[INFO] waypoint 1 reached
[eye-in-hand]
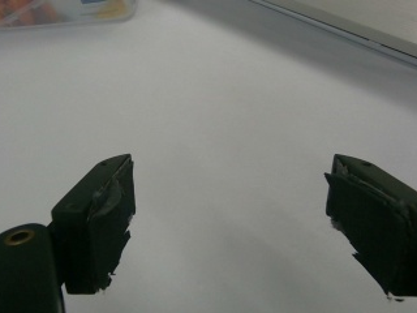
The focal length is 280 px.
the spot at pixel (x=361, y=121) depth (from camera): 19 cm
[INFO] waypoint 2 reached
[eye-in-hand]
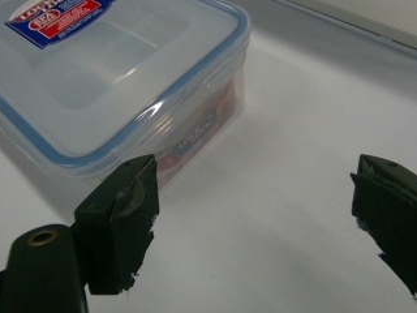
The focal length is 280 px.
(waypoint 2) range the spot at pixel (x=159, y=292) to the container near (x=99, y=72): 12 cm
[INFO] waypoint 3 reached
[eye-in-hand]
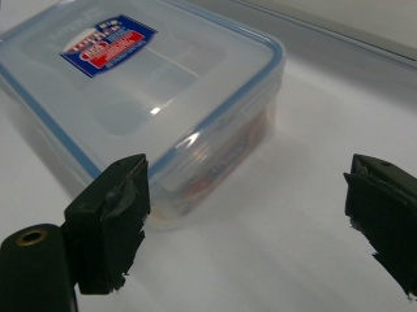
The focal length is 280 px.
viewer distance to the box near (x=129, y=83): 17 cm
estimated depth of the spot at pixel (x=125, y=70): 17 cm
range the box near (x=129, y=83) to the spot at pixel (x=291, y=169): 11 cm
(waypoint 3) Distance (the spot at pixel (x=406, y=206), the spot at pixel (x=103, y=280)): 8 cm
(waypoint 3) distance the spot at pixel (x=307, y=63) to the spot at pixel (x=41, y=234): 23 cm
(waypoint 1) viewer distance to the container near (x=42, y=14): 27 cm
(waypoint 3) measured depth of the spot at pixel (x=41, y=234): 7 cm
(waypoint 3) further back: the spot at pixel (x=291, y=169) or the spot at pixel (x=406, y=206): the spot at pixel (x=291, y=169)
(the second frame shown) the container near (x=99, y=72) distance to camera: 15 cm
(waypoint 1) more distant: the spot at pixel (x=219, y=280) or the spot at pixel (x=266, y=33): the spot at pixel (x=266, y=33)
